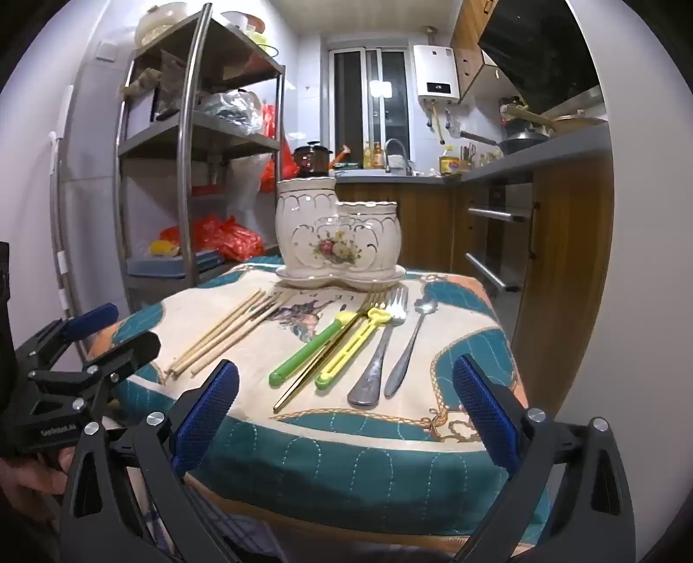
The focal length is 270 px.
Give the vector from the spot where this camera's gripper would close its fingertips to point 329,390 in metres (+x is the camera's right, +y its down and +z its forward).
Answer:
(-0.013, 0.034, 0.041)

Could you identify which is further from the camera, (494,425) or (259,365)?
(259,365)

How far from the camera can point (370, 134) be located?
2144 millimetres

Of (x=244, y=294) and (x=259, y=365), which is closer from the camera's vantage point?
(x=259, y=365)

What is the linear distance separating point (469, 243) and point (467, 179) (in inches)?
12.89

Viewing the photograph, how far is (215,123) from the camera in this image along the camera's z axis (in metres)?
0.56

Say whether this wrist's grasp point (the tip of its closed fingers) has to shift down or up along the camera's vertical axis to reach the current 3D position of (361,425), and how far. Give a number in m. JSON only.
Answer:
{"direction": "down", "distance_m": 0.043}

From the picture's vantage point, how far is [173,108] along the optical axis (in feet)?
1.66

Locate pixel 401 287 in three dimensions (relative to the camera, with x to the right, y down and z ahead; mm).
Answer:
(78, 1, 376)

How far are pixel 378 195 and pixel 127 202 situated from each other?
1.42m

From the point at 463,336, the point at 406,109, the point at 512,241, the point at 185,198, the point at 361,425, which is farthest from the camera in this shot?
the point at 406,109

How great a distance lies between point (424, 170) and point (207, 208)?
5.786 feet

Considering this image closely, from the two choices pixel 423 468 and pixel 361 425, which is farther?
pixel 361 425

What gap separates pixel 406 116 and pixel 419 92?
1.171ft

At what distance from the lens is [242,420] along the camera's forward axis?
0.454 feet

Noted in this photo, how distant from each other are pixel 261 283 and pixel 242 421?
284mm

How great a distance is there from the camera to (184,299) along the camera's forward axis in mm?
326

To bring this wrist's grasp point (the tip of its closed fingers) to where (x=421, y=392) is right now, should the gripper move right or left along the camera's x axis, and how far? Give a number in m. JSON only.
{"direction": "right", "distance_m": 0.049}

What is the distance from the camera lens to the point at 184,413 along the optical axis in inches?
2.70

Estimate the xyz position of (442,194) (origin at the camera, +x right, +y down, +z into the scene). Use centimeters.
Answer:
(61.4, -59.5, 157.5)

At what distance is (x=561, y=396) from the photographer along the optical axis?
0.38 meters

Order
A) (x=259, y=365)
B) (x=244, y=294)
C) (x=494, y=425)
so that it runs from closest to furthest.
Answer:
(x=494, y=425)
(x=259, y=365)
(x=244, y=294)

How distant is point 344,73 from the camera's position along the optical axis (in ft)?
6.48

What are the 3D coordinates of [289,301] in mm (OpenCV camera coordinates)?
(-71, 18, 327)

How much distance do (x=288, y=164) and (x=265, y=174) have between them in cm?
19.3

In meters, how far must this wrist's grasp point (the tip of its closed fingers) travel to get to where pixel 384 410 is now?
0.05

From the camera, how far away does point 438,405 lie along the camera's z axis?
0.15m
